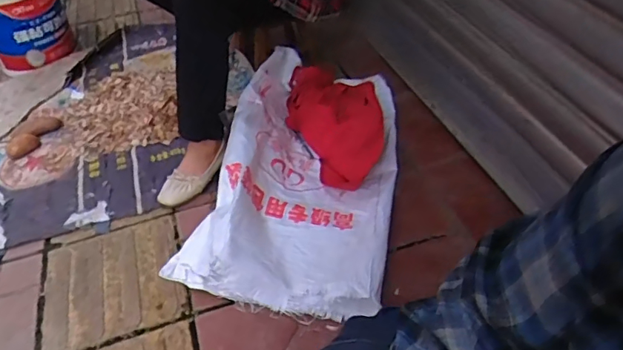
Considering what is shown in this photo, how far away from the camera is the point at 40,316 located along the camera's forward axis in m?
1.05

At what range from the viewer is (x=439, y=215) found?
124.5 centimetres

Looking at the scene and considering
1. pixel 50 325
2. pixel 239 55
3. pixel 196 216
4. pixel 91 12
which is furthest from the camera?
pixel 91 12

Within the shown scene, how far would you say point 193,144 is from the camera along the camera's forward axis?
1.29 meters

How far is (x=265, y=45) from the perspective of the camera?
1.53 m

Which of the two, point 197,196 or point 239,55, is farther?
point 239,55

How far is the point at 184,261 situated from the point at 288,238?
0.743ft

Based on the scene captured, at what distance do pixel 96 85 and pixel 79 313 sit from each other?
0.89m

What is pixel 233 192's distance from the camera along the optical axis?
1.09 metres

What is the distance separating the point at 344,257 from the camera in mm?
1102

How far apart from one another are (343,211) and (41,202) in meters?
0.78

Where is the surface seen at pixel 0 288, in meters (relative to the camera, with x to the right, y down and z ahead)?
(-0.685, 0.249, 1.112)

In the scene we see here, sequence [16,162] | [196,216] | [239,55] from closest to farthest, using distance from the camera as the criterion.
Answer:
[196,216], [16,162], [239,55]

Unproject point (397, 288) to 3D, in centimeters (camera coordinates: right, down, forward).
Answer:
(18.0, 23.6, 105.4)

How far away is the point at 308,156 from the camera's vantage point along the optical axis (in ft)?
4.47

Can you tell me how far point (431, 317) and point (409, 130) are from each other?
1.13 meters

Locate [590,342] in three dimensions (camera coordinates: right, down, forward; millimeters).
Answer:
(155, 93, 279)

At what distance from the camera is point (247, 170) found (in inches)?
44.86

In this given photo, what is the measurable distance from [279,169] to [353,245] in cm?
27.4

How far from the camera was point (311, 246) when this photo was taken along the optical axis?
1115 mm

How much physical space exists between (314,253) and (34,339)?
587mm

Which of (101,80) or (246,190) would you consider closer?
(246,190)

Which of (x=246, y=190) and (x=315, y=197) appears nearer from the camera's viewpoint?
(x=246, y=190)
